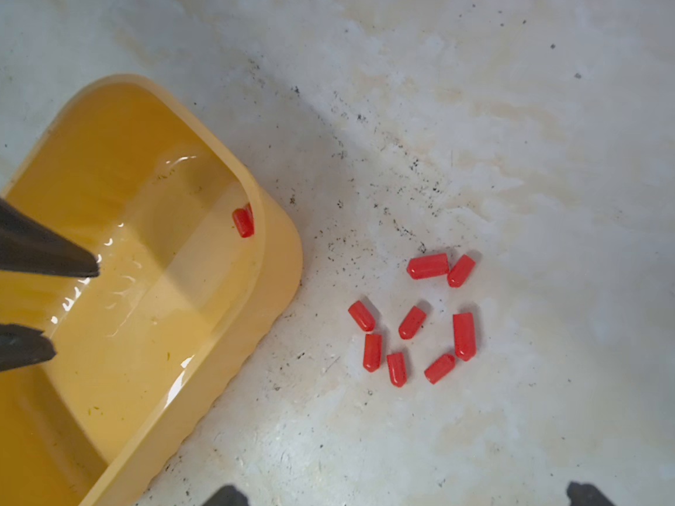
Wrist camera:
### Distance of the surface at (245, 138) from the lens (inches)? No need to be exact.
11 in

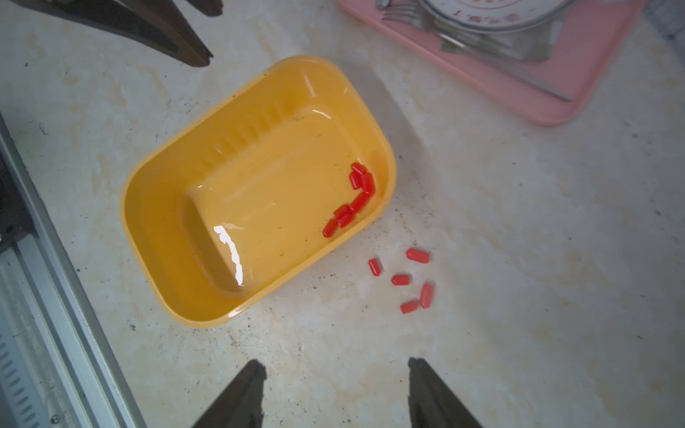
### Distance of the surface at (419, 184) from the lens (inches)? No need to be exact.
11 in

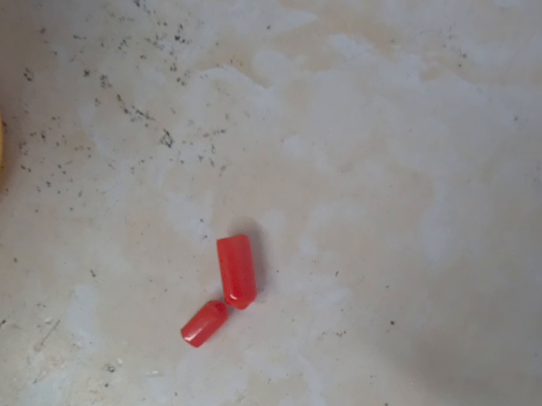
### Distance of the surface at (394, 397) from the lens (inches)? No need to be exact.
6 in

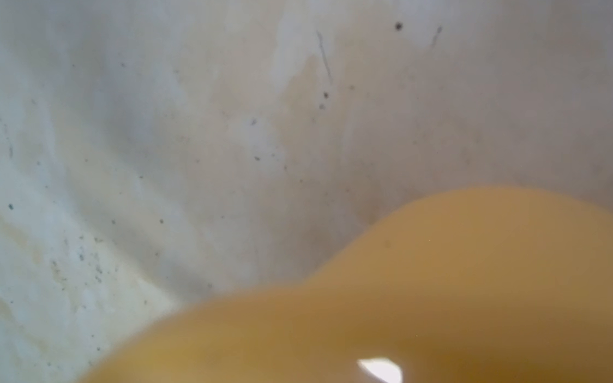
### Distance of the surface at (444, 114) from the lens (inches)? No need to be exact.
3 in

